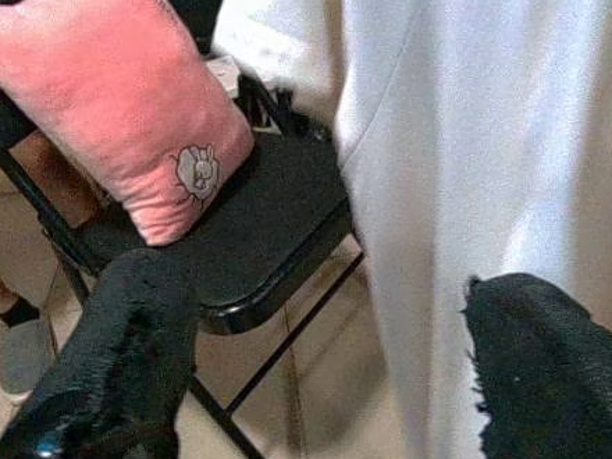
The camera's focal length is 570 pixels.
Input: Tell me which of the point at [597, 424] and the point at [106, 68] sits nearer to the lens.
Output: The point at [597, 424].
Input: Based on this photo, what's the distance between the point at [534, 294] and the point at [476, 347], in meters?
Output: 0.015 m.
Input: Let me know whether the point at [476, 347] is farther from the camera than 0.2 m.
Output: No.
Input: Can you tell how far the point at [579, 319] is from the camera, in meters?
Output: 0.082 m.
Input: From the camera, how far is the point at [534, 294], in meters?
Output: 0.091 m.
